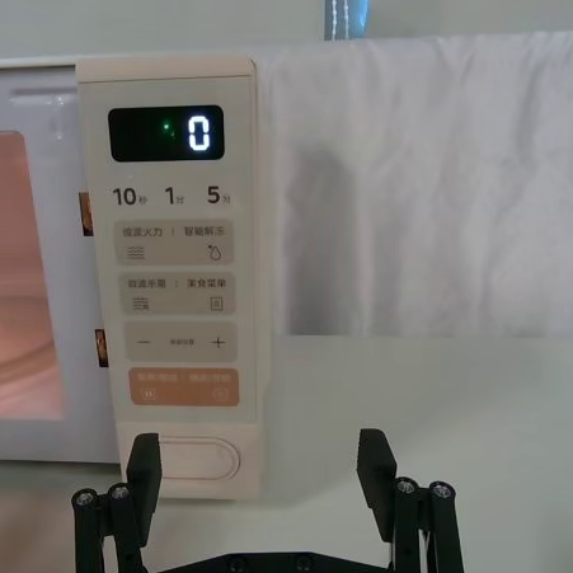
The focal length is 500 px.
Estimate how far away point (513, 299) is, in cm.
57.7
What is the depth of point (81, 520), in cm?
14.1
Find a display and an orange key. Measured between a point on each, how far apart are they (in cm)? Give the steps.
Display: pixel (165, 134), depth ≈ 22.9 cm
Orange key: pixel (184, 388), depth ≈ 26.9 cm
Offset in the image plane ≈ 12.5 cm
Depth offset = 26.9 - 22.9 = 4.0 cm
Straight-line distance = √(offset in the image plane² + depth offset²) = √(12.5² + 4.0²) = 13.1 cm
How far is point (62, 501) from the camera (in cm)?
30.9
